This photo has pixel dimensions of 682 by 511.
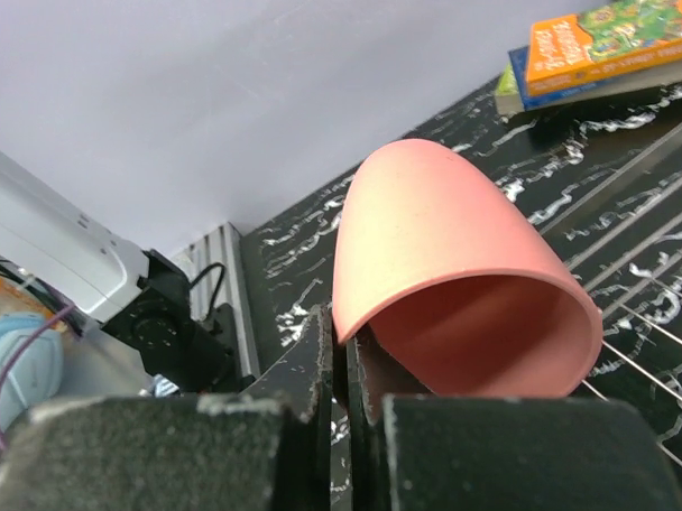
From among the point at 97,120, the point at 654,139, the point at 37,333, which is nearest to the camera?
the point at 654,139

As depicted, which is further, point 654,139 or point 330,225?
point 330,225

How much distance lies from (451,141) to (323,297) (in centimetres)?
27.6

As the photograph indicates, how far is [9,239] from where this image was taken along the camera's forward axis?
32.4 centimetres

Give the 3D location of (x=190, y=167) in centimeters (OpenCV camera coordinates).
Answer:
(-23.0, -13.4, 67.3)

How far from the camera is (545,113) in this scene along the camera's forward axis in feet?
1.75

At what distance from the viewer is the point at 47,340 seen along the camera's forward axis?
2.041 ft

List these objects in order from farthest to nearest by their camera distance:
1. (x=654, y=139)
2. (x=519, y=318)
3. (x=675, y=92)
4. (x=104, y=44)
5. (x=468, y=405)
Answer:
(x=104, y=44) → (x=675, y=92) → (x=654, y=139) → (x=519, y=318) → (x=468, y=405)

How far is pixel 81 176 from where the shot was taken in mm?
637

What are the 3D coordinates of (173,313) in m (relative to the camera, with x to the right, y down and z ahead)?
(-0.151, 0.052, 0.396)

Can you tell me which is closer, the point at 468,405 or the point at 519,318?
the point at 468,405

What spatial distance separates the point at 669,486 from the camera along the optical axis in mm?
29

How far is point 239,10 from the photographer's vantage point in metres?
0.58

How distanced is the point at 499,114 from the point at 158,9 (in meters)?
0.46

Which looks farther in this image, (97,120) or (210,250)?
(210,250)

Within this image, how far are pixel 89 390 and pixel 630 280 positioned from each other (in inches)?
25.34

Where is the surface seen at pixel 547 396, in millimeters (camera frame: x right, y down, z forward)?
(64, 44, 134)

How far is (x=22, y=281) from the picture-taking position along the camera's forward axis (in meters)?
0.70

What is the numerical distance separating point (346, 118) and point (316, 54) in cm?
10.4

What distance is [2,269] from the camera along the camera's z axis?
2.238ft

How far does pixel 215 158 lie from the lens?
2.218 feet

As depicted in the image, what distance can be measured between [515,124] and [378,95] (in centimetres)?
23.0

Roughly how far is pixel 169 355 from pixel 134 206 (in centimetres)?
36.2
